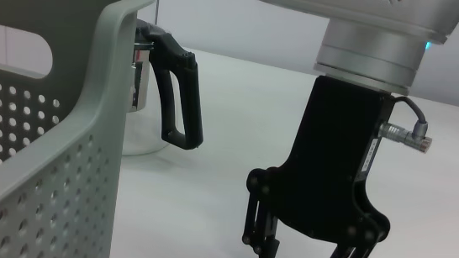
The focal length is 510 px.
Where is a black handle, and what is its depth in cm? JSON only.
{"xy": [168, 58], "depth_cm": 45.0}
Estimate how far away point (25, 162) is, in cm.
15.6
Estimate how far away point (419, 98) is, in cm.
76.1
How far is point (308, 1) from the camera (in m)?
0.258
